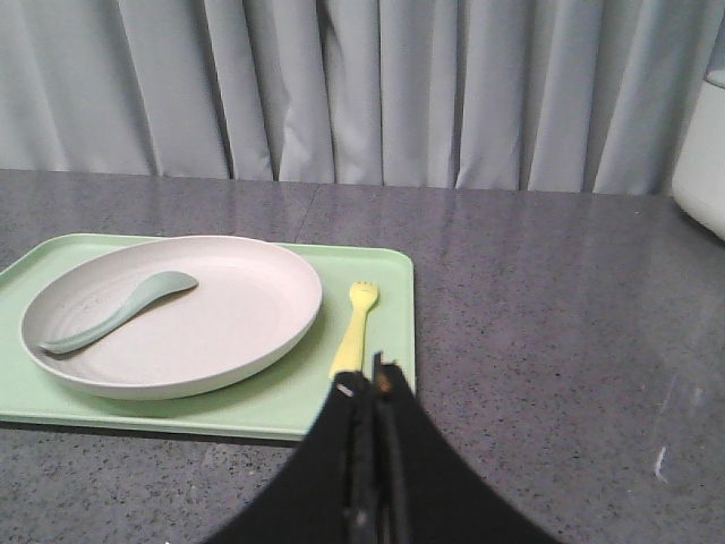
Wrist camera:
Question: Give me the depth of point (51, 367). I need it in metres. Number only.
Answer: 0.358

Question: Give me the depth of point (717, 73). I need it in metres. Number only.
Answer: 0.614

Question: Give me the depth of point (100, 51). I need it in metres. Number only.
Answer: 0.734

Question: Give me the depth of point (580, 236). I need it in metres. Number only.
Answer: 0.640

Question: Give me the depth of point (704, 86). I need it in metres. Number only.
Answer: 0.615

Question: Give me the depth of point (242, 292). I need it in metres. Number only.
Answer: 0.495

